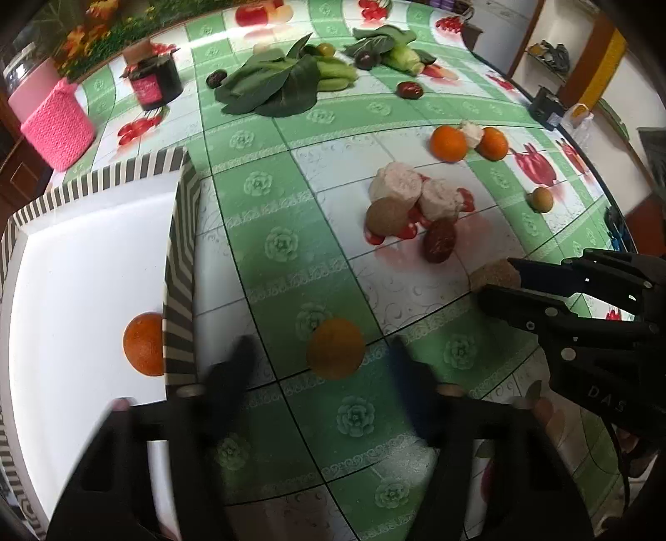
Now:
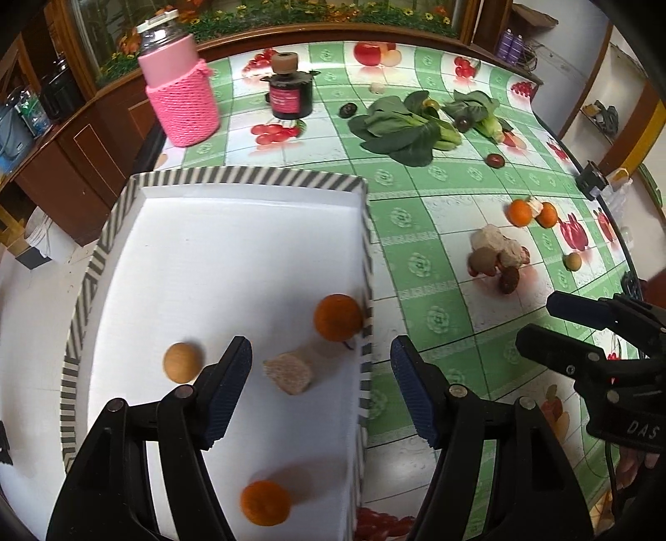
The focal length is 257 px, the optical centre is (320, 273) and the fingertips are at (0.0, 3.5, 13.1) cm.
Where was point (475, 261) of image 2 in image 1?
[372, 220]
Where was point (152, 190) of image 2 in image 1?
[28, 227]
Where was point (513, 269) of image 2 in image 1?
[445, 223]
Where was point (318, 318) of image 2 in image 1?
[125, 349]
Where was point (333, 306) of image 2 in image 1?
[134, 331]
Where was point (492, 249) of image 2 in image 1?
[400, 198]
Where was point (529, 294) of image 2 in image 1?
[479, 254]
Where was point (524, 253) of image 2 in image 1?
[461, 196]
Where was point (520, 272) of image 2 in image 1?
[460, 225]
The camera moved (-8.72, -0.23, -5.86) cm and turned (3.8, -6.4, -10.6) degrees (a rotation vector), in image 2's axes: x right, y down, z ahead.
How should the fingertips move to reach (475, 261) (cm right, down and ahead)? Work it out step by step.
Match in image 1: (372, 220)
Lens distortion: too large to triangulate
Depth ≈ 19.6 cm
Right of the camera ≈ 13.6 cm
Down from the camera ≈ -1.0 cm
Offset = (right, down, depth) - fingertips = (13.6, -1.0, 19.6) - (0.0, 3.5, 13.1) = (13.6, -4.5, 6.5) cm
If I closed now, would that point be between the fingertips? no
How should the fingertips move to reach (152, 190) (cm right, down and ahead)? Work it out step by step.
Match in image 1: (28, 227)
Lens distortion: too large to triangulate
Depth ≈ 20.9 cm
Right of the camera ≈ -16.9 cm
Down from the camera ≈ -8.3 cm
Offset = (right, down, depth) - fingertips = (-16.9, -8.3, 20.9) - (0.0, 3.5, 13.1) = (-16.9, -11.8, 7.8) cm
If I closed now, would that point be between the fingertips? no
